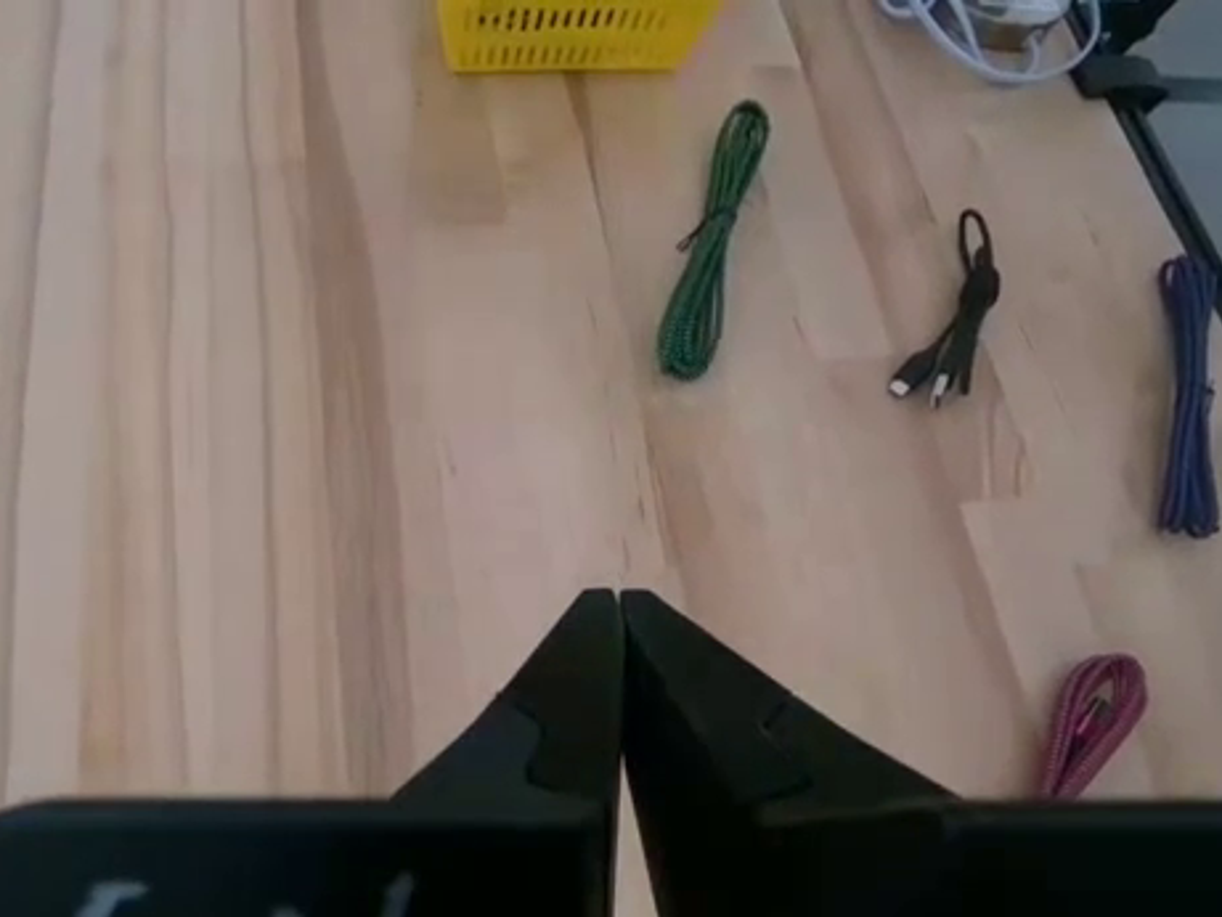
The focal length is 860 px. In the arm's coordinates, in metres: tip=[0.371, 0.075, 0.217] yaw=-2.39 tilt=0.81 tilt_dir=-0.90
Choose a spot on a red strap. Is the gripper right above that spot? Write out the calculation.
Red strap: pixel (1101, 703)
Where the gripper would land: (519, 809)
Offset right in the picture: about 0.245 m
Offset up in the picture: about 0.044 m
Picture right, in the arm's axes = (cos(yaw), sin(yaw)) = (cos(-2.39), sin(-2.39)) = (-0.731, -0.683)
Picture up, in the arm's axes = (-sin(yaw), cos(yaw)) = (0.683, -0.731)
Move = offset right * picture right + offset up * picture up = 0.245 * (-0.731, -0.683) + 0.044 * (0.683, -0.731) = (-0.149, -0.199) m
New position = tip + move = (0.371, 0.075) + (-0.149, -0.199) = (0.222, -0.124) m
Distance to move = sqrt((-0.149)^2 + (-0.199)^2) = 0.249 m
Lined up (within 0.02 m)? 0.249 >= 0.02, so no
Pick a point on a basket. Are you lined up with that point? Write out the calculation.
Basket: pixel (494, 49)
Where the gripper would land: (519, 809)
Offset right in the picture: about -0.021 m
Offset up in the picture: about 0.359 m
Picture right, in the arm's axes = (cos(yaw), sin(yaw)) = (cos(-2.39), sin(-2.39)) = (-0.731, -0.683)
Picture up, in the arm's axes = (-sin(yaw), cos(yaw)) = (0.683, -0.731)
Move = offset right * picture right + offset up * picture up = -0.021 * (-0.731, -0.683) + 0.359 * (0.683, -0.731) = (0.261, -0.248) m
New position = tip + move = (0.371, 0.075) + (0.261, -0.248) = (0.632, -0.173) m
Distance to move = sqrt(0.261^2 + (-0.248)^2) = 0.360 m
Lined up (within 0.02 m)? 0.360 >= 0.02, so no
